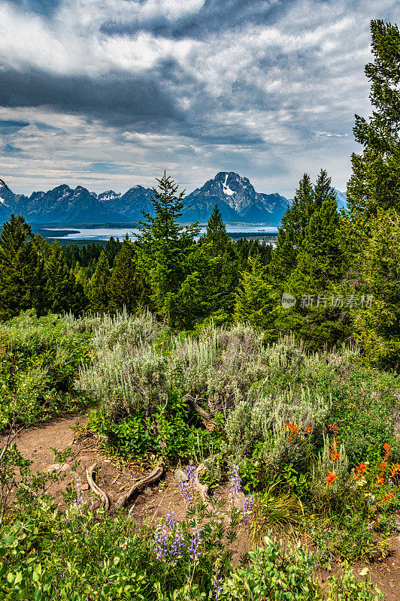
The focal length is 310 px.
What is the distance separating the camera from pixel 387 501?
354cm

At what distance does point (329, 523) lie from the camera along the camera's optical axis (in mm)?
3449

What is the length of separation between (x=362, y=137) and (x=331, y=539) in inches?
540

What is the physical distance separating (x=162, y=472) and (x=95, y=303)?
116 ft

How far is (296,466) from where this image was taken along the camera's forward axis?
12.9 ft

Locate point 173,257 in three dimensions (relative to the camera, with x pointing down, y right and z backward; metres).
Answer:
(-1.93, -1.19, -13.94)

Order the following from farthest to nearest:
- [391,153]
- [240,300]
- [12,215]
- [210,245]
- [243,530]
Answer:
[12,215], [240,300], [210,245], [391,153], [243,530]

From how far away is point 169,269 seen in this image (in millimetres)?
13805

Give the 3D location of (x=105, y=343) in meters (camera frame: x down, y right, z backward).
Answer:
(0.89, -1.95, -6.46)

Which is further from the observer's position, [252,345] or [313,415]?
[252,345]

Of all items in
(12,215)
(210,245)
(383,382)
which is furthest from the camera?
(12,215)

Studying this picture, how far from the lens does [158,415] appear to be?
423 centimetres

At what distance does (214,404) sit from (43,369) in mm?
3388

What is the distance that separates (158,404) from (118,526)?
207 cm

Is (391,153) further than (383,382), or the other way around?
(391,153)

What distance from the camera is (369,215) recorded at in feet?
40.3

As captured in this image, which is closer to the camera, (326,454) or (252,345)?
(326,454)

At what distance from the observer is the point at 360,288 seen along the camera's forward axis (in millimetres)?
12992

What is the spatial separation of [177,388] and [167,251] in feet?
32.2

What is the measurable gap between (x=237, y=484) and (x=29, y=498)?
1.86 m

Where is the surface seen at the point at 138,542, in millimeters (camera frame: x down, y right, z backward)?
(1786, -451, -2303)

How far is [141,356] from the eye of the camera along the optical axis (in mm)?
5188

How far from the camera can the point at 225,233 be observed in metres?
43.6
